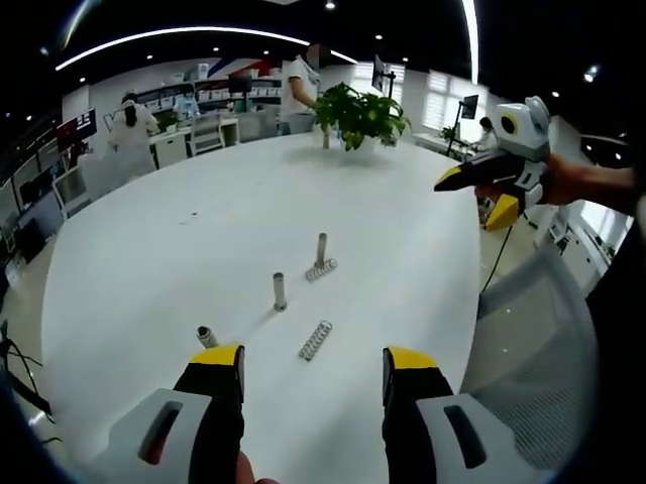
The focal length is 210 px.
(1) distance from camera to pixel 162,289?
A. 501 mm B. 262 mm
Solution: B
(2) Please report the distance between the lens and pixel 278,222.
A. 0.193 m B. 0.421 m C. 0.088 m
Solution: B
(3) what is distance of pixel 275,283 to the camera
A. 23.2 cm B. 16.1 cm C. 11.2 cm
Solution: A
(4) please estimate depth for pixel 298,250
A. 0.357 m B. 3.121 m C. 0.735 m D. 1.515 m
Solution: A
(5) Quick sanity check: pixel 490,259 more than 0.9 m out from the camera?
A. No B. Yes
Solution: B
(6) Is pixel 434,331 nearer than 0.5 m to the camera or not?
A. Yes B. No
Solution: A
